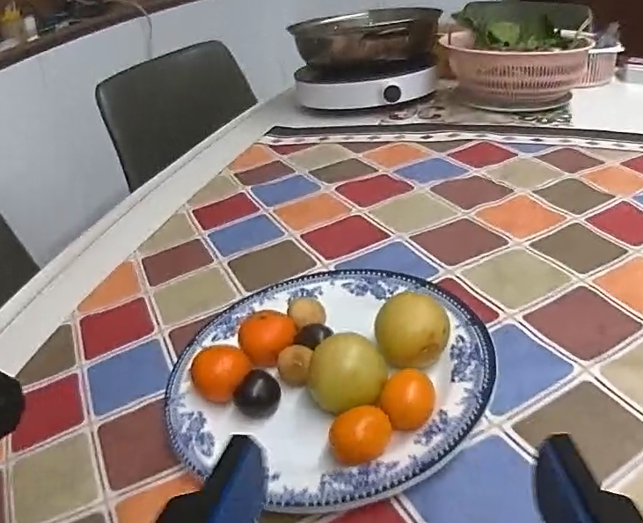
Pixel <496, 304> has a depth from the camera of 389 millimeters.
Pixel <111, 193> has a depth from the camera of 1304 millimeters.
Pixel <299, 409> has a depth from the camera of 330 millimeters.
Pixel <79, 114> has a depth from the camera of 1178 millimeters.
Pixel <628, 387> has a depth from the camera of 293 millimeters.
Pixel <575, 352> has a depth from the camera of 329 millimeters.
